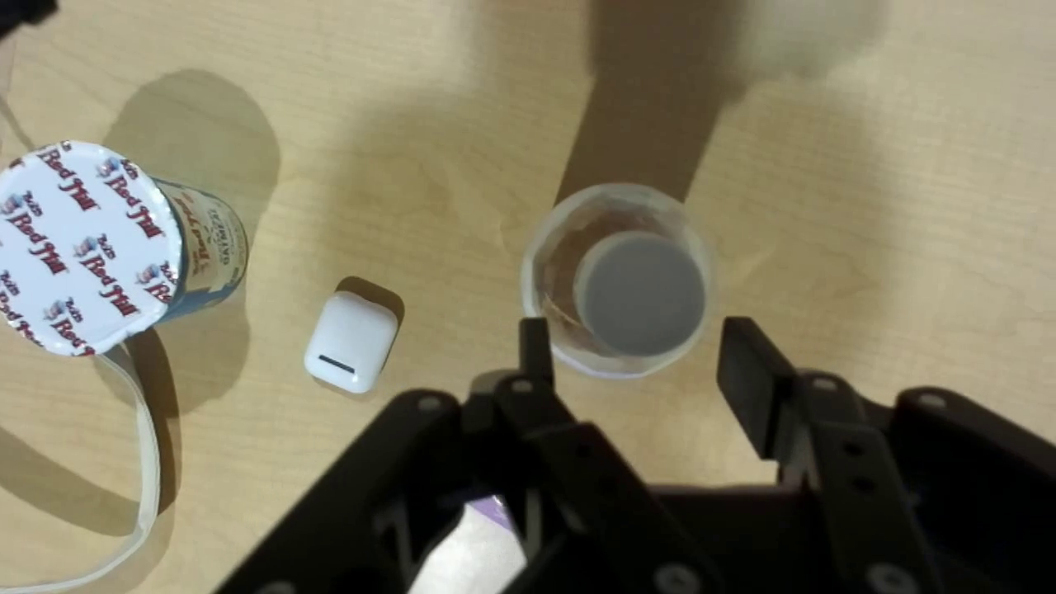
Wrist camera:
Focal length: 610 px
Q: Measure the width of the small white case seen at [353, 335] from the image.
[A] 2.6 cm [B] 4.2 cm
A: B
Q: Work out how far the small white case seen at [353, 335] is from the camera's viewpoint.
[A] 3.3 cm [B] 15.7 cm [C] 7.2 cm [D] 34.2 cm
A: D
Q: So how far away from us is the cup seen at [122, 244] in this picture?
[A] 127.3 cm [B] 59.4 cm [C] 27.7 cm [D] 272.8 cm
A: C
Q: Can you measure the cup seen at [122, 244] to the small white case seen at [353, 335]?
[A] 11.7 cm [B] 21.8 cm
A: A
